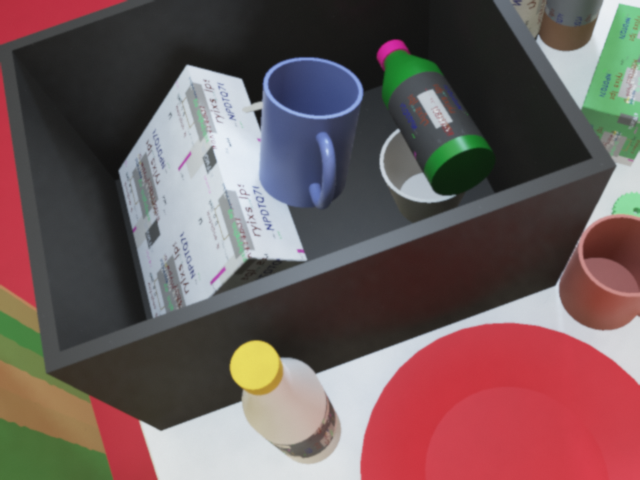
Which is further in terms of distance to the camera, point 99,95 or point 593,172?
point 99,95

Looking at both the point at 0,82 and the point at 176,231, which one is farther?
the point at 0,82

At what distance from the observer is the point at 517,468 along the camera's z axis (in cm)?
57.8

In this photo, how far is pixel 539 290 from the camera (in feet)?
2.103

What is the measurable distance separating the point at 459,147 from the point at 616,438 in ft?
0.923

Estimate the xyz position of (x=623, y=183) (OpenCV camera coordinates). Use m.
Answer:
(0.307, -0.057, 0.682)

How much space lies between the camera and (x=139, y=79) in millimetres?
641

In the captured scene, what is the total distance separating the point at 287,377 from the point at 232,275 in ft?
0.429

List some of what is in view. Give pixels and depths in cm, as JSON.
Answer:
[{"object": "bottle", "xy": [433, 122], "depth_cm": 57.3}, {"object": "box", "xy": [204, 196], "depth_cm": 57.9}]

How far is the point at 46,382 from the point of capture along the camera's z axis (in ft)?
3.758

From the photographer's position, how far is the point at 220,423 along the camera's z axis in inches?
24.85

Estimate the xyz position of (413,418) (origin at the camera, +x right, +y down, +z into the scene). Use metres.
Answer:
(0.083, 0.159, 0.600)

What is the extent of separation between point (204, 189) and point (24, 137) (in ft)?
0.480

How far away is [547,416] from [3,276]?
1.233 metres

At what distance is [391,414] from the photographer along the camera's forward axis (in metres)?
0.599

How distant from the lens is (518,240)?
1.670 ft

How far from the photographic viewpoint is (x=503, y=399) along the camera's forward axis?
0.603 meters

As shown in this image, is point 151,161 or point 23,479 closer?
point 151,161
